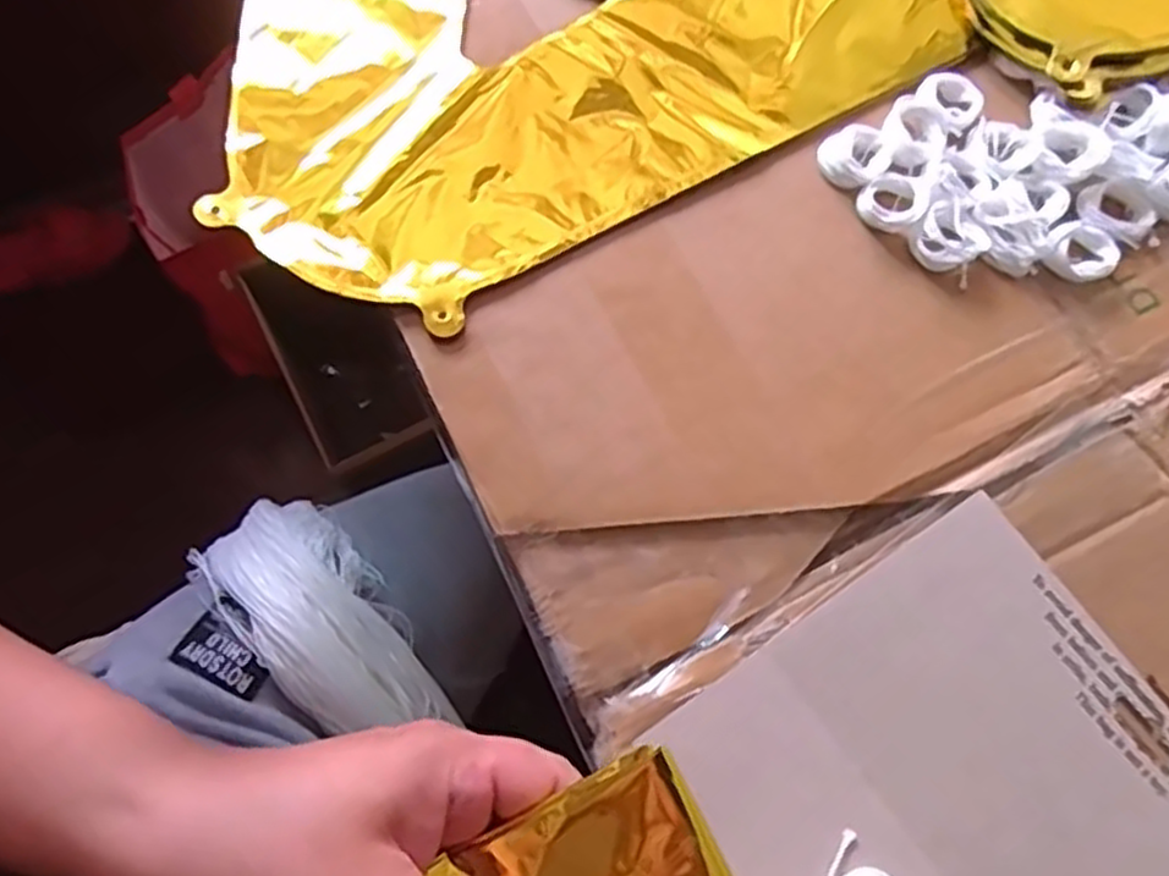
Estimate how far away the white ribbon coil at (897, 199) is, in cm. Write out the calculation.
Edge pixels: (854, 203), (930, 203)
Real size ≈ 3.2 cm
Size in pixels = 930 - 854 = 76 px
Focal length ≈ 880 px
Distance = focal length * real size / size in pixels = 880 * 3.2 / 76 = 37.1 cm
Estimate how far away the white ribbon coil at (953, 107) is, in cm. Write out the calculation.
Edge pixels: (927, 75), (972, 127)
Real size ≈ 3.0 cm
Size in pixels = sqrt((972 - 927)^2 + (127 - 75)^2) = 69 px
Distance = focal length * real size / size in pixels = 880 * 3.0 / 69 = 38.3 cm
